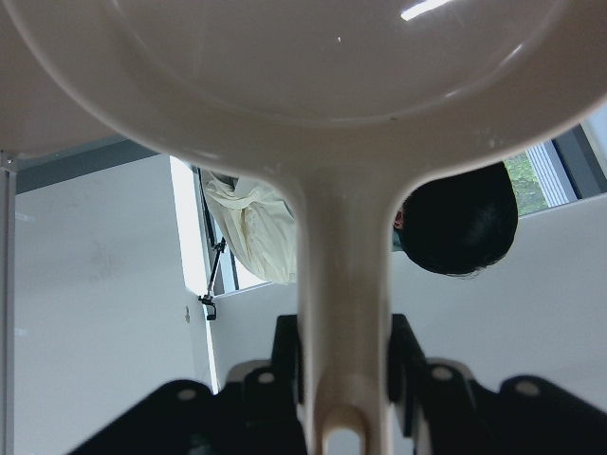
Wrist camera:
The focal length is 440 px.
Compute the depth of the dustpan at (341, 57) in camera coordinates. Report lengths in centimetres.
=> 18.4
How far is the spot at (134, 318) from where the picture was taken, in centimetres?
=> 154.7
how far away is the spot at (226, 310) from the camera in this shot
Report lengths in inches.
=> 62.4
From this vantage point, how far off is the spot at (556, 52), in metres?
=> 0.162
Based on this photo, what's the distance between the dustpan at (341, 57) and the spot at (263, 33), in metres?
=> 0.034
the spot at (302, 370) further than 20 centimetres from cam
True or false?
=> false
